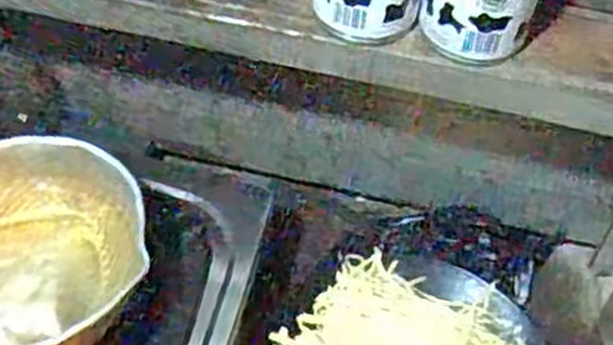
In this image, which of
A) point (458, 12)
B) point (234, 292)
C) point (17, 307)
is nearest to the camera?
point (458, 12)

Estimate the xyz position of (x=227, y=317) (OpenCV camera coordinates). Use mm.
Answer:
(-57, 104, 611)

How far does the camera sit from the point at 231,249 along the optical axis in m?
0.643

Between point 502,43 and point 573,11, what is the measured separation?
79mm

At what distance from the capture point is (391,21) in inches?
21.06

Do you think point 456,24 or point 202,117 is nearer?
point 456,24

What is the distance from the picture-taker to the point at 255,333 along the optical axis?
0.703m

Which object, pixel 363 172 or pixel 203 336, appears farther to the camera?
pixel 363 172

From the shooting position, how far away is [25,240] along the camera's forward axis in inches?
23.54

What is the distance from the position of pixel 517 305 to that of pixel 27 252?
410 mm

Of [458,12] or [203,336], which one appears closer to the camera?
[458,12]

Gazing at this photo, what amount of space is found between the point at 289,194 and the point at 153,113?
5.69 inches

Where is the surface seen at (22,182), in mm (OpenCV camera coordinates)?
(-207, 7, 615)

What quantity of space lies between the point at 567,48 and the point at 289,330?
0.323 meters

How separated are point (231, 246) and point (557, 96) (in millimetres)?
268

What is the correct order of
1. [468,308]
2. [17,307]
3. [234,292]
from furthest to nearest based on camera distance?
[468,308] > [234,292] > [17,307]

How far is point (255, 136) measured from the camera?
2.490 feet

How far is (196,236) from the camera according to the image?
64.8 centimetres

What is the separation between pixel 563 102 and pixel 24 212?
0.399 metres

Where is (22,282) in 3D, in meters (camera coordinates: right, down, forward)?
(-0.193, 0.074, 0.577)

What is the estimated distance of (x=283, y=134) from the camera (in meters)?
0.757

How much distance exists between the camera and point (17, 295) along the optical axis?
57.2 cm

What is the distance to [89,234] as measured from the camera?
2.011 ft
